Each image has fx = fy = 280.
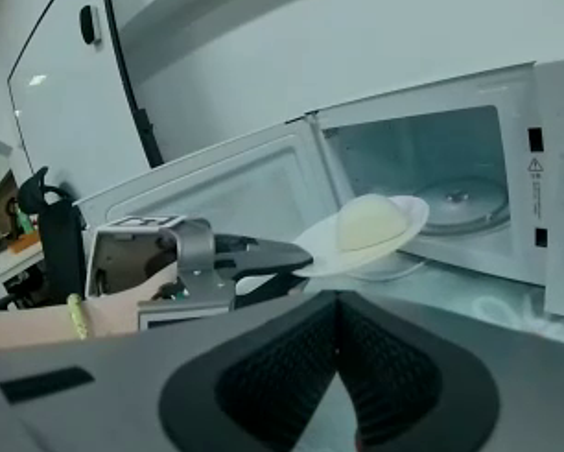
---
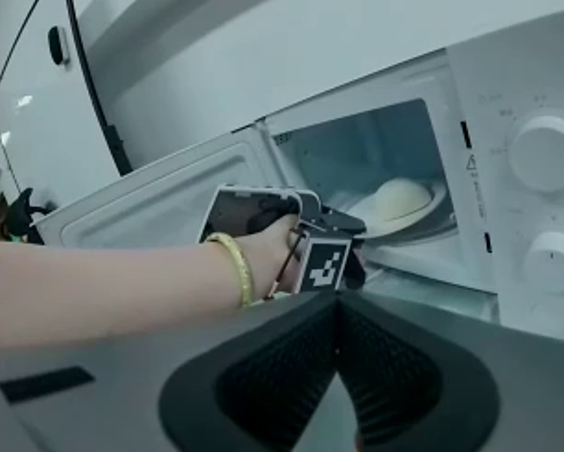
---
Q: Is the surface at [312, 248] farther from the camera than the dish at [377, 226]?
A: no
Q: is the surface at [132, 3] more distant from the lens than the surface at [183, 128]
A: no
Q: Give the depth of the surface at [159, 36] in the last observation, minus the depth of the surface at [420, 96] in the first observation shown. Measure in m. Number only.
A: 0.556
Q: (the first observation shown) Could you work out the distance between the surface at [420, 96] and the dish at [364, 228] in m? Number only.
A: 0.156
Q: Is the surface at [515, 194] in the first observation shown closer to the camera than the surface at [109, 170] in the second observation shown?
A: yes
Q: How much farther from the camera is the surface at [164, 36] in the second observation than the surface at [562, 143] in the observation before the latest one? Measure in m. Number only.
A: 0.665
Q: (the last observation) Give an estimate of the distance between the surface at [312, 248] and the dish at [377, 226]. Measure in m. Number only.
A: 0.187
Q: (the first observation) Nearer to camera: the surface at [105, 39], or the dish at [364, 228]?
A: dish at [364, 228]
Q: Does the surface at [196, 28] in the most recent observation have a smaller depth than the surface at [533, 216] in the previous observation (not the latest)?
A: no
